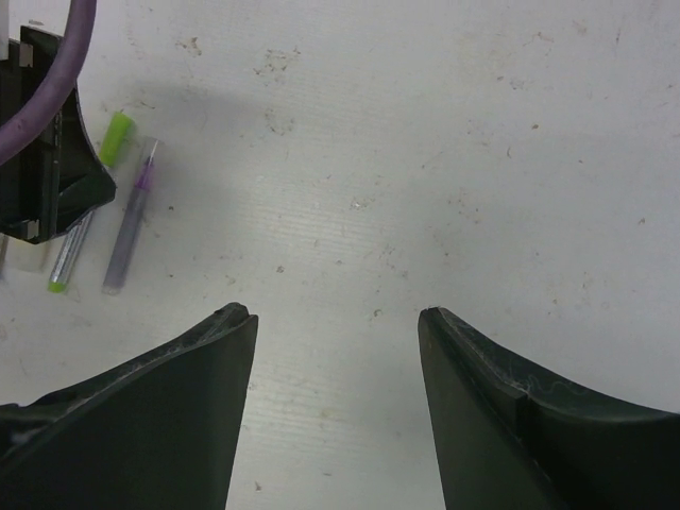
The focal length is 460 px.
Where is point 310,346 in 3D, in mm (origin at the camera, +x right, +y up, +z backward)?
(-21, -67, -336)

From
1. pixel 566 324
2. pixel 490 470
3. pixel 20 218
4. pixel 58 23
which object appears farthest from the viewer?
pixel 58 23

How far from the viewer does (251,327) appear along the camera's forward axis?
0.151 meters

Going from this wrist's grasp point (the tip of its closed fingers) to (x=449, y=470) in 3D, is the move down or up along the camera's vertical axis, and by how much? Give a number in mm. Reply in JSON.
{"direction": "down", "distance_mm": 34}

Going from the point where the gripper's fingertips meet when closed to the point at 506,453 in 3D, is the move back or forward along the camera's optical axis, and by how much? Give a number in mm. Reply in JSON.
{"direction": "back", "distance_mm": 76}

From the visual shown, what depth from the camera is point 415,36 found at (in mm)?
354

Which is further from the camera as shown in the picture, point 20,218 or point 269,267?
point 269,267

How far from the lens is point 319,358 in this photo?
0.336 metres

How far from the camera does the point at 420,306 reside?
0.338m

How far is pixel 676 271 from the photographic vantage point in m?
0.338

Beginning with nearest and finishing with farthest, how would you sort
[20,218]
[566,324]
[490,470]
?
[490,470] < [20,218] < [566,324]

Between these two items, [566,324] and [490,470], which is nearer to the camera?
[490,470]

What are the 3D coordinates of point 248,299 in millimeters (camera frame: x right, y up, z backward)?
(-67, -32, -340)

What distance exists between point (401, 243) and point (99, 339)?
9.17 inches

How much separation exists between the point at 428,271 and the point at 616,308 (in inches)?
5.58

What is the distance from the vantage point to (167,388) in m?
0.079

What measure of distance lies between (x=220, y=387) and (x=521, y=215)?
0.291 metres

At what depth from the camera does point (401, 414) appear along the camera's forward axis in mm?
332

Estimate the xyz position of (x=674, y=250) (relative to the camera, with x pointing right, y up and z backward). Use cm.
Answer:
(25.0, 0.4, -33.9)

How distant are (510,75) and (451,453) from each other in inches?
12.67

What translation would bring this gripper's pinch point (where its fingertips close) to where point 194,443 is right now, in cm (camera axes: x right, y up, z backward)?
(-2.7, -1.9, 5.8)

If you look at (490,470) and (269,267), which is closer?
(490,470)

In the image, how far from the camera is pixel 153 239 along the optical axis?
1.128 feet

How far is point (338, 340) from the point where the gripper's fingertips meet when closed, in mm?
192

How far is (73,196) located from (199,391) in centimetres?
21.8

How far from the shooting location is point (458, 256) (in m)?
0.340

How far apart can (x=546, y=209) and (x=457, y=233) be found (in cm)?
7.0
